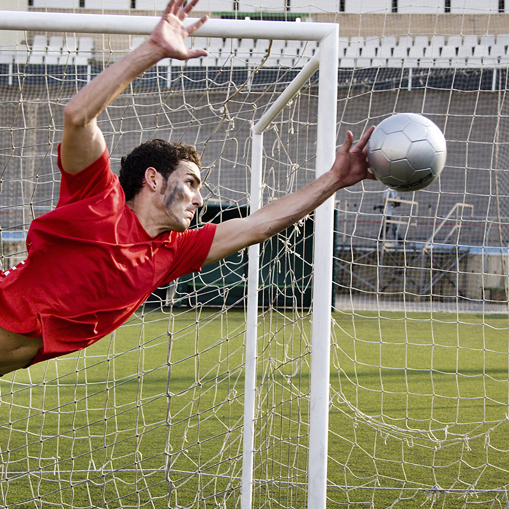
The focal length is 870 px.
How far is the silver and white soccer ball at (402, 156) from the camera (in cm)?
296.9
